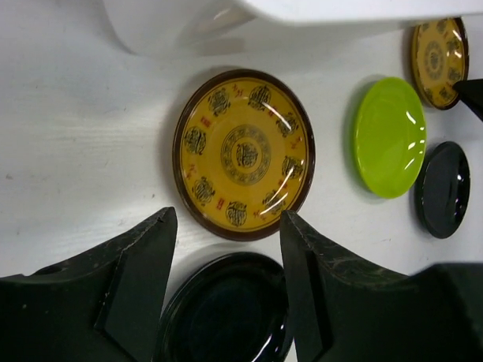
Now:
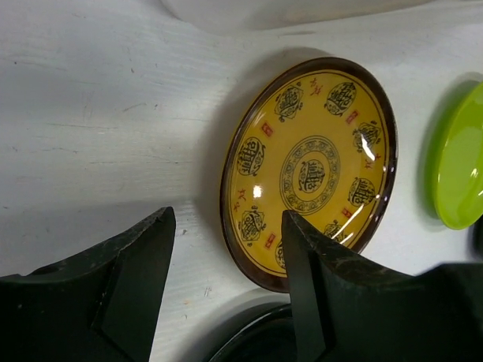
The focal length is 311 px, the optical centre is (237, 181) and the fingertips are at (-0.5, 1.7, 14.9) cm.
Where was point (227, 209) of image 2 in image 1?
[181, 178]
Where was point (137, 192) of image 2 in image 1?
[117, 167]
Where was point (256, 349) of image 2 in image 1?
[219, 290]
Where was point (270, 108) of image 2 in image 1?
[204, 106]
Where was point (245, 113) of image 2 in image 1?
[183, 110]
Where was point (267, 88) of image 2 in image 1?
[197, 92]
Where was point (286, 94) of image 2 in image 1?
[215, 96]
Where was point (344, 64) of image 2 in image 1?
[255, 73]
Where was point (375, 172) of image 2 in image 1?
[300, 151]
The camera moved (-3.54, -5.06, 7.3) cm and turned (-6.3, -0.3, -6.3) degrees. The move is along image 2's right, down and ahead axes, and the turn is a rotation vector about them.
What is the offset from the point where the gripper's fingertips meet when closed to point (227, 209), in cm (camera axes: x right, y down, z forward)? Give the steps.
Match in image 1: (181, 178)
Lens distortion: small
Without the rotation = (181, 178) rotated by (6.3, 0.3, 6.3) degrees = (185, 138)
Disparity in y = 138 - 209 = -71 px
Pixels from centre = 138 - 181 = -43 px
Depth = (focal length * move down - pixels from centre * move ahead) / disparity = (311 * (-5.06) - (-43) * 7.3) / (-71) = (-1573.66 - (-313.9)) / (-71) = -1259.76 / (-71) = 17.7 cm
Right of the camera = (x - centre x) * depth / focal length = (227 - 237) * 17.7 / 311 = -0.6 cm
Down from the camera = (y - centre y) * depth / focal length = (209 - 181) * 17.7 / 311 = 1.6 cm
Offset = (right, down, depth) - fingertips = (-0.6, 1.6, 17.7) - (-0.5, 1.7, 14.9) = (-0.1, -0.1, 2.8) cm
Between the fingers? no
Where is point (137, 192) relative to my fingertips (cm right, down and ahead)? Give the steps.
Match in image 1: (117, 167)
Lens distortion: small
Without the rotation = (117, 167) rotated by (6.3, 0.3, 6.3) degrees = (121, 119)
Disparity in y = 119 - 192 = -73 px
Pixels from centre = 119 - 181 = -62 px
Depth = (focal length * move down - pixels from centre * move ahead) / disparity = (311 * (-5.06) - (-62) * 7.3) / (-73) = (-1573.66 - (-452.6)) / (-73) = -1121.06 / (-73) = 15.4 cm
Right of the camera = (x - centre x) * depth / focal length = (137 - 237) * 15.4 / 311 = -5.0 cm
Down from the camera = (y - centre y) * depth / focal length = (192 - 181) * 15.4 / 311 = 0.5 cm
Offset = (right, down, depth) - fingertips = (-5.0, 0.5, 15.4) - (-0.5, 1.7, 14.9) = (-4.5, -1.2, 0.5) cm
Between the fingers? maybe
